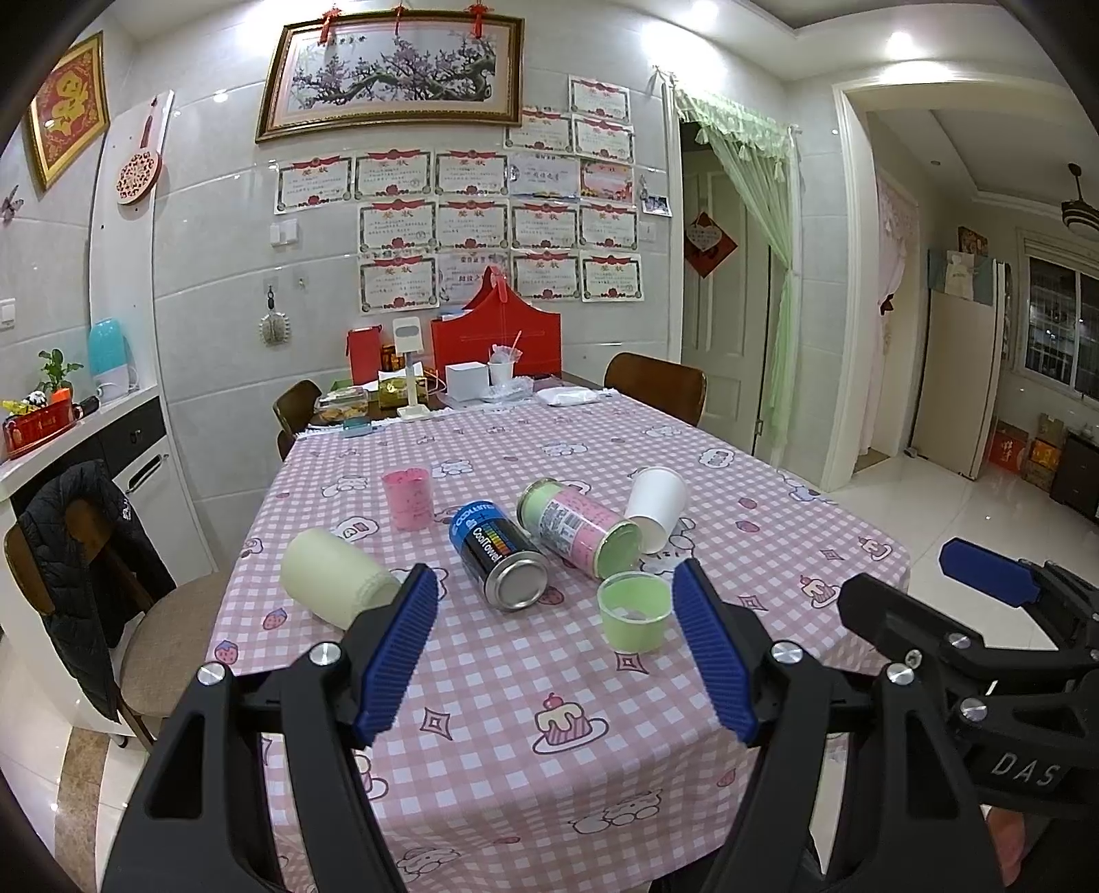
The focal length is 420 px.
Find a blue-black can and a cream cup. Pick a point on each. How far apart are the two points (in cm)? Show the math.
Blue-black can: at (500, 555), depth ≈ 35.1 cm
Cream cup: at (334, 578), depth ≈ 31.0 cm
Offset across the image ≈ 13.9 cm
Depth offset = 35.1 - 31.0 = 4.1 cm
Total distance = √(offset across the image² + depth offset²) = √(13.9² + 4.1²) = 14.5 cm
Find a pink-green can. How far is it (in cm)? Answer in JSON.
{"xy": [581, 531], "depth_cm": 39.6}
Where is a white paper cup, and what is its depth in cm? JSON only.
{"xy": [656, 507], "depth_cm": 44.3}
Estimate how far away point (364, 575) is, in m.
0.313
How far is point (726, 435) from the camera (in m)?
2.568
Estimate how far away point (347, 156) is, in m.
1.036
